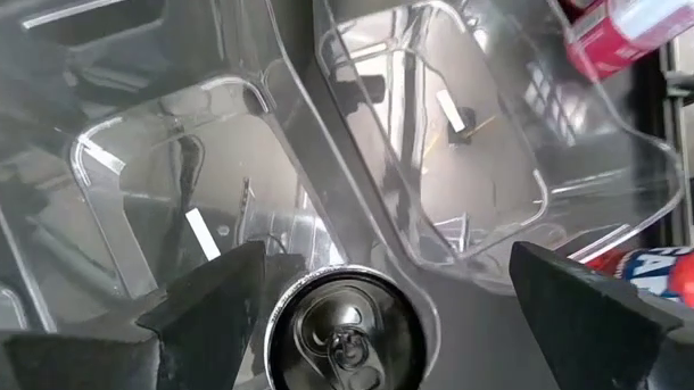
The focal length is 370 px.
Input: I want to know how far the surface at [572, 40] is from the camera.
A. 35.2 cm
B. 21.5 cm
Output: A
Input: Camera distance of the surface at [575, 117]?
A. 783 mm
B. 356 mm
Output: B
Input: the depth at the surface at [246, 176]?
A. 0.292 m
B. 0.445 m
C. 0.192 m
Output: A
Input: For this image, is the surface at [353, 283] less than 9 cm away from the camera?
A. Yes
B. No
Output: B
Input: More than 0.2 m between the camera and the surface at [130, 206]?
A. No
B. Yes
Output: B
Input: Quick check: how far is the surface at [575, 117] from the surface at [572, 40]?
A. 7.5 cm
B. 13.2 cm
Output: A
